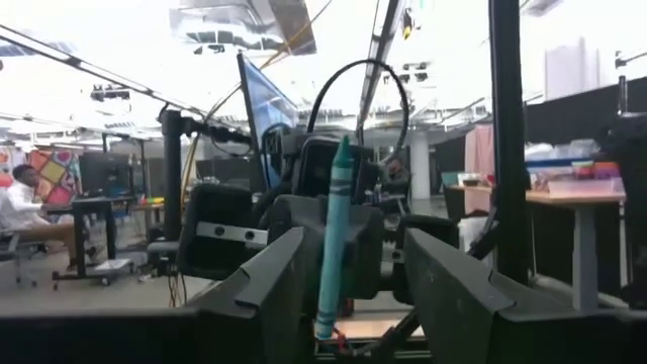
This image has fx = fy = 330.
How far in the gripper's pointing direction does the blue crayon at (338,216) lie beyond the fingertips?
Approx. 0.024 metres.

